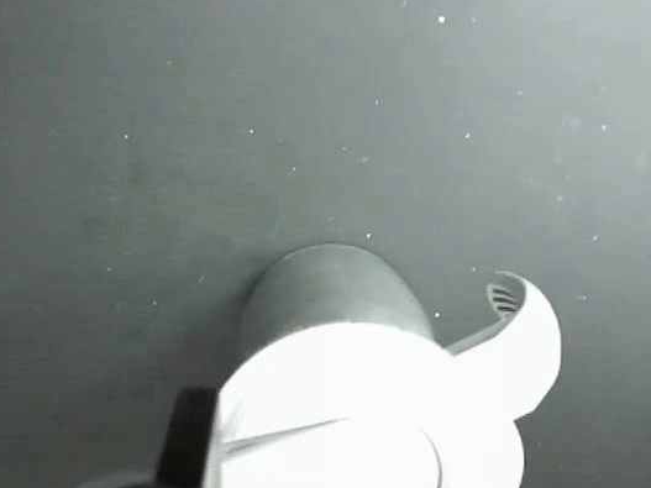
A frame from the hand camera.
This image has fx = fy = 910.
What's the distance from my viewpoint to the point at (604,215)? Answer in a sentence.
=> The depth is 48.7 cm.
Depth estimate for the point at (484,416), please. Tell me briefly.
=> 25.3 cm.
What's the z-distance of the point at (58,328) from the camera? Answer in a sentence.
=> It's about 48.7 cm away.
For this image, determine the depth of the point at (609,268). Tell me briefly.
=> Close to 49.0 cm.
